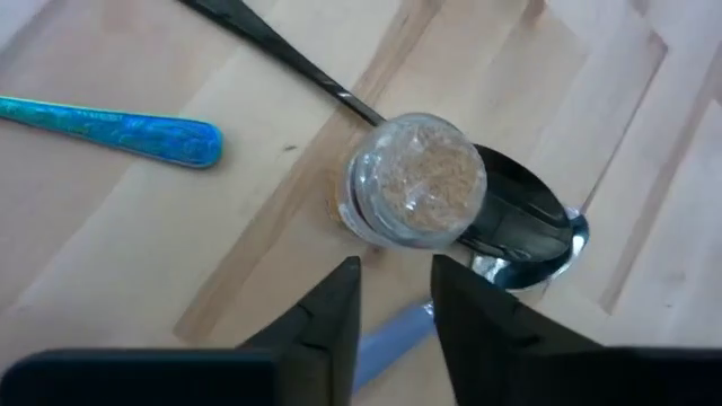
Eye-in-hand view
Operator: If a tracker's offset is estimated x minus true x (rightward positive), and it put the estimate on the blue-handled utensil seen at (x=114, y=126) when the truth was the dark spoon seen at (x=519, y=220), is the offset positive or negative?
Robot: negative
Operator: Which direction, left or right, do you sweep the blue-handled utensil seen at (x=114, y=126) to get it closer to the gripper, as the camera sees it?
Robot: right
